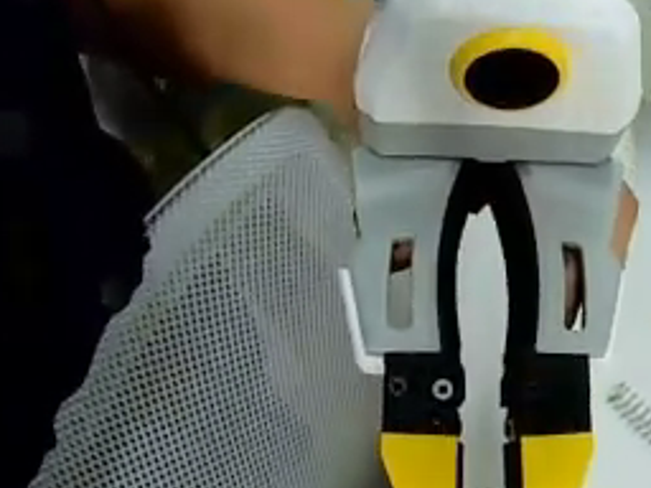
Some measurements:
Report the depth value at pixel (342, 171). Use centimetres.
30.2 centimetres

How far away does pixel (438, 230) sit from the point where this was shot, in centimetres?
15.1 centimetres

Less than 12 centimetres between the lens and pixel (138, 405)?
no

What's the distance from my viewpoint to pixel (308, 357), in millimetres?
294 millimetres

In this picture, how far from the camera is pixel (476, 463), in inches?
11.3 inches

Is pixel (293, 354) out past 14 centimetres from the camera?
yes

